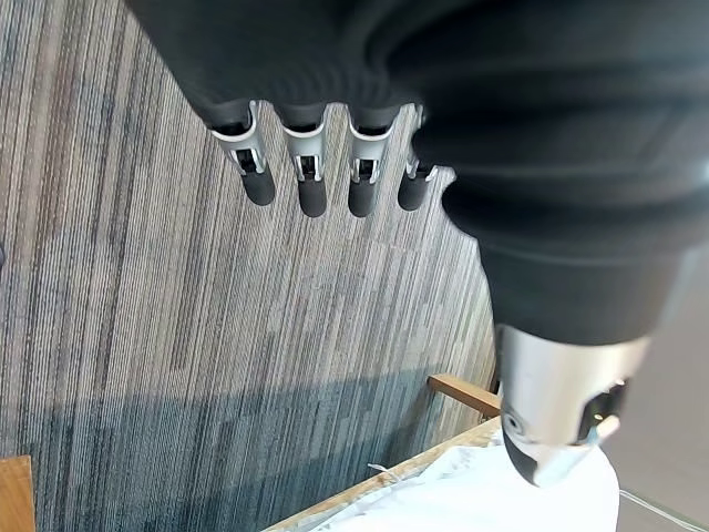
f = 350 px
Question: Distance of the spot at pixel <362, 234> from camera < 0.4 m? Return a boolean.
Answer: false

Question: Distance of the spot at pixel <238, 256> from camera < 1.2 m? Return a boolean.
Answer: true

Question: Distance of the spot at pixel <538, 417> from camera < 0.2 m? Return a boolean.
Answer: true

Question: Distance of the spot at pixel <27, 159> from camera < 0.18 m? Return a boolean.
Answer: false

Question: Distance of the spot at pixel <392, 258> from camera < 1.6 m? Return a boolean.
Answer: true

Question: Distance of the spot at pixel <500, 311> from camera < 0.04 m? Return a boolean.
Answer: false

